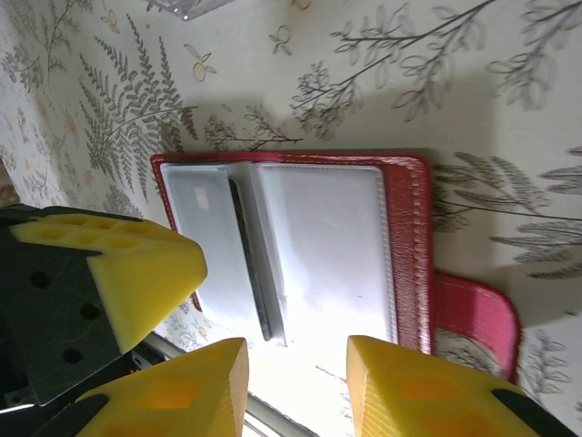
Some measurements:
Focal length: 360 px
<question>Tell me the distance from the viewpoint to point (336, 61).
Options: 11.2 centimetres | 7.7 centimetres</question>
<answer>11.2 centimetres</answer>
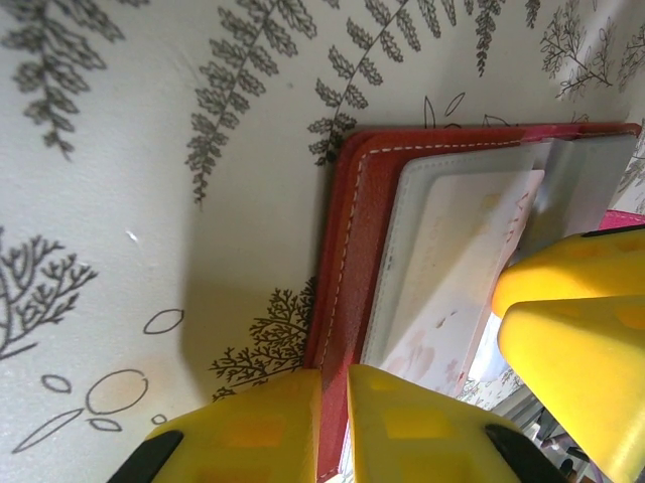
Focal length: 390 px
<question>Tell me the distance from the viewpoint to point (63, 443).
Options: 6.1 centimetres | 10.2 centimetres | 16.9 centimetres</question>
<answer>6.1 centimetres</answer>
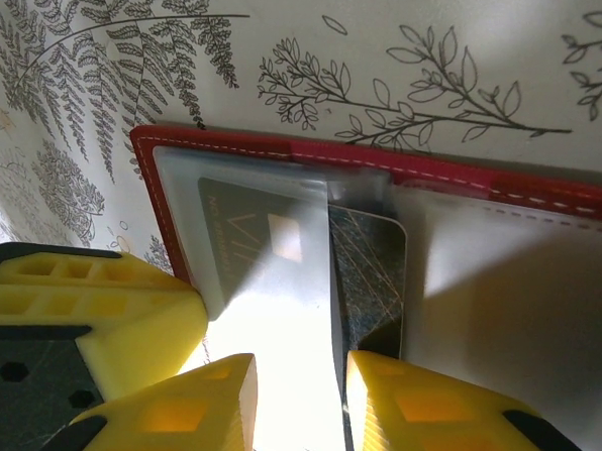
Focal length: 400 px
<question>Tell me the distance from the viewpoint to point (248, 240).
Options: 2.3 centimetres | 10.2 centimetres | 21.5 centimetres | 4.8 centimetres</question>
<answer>10.2 centimetres</answer>
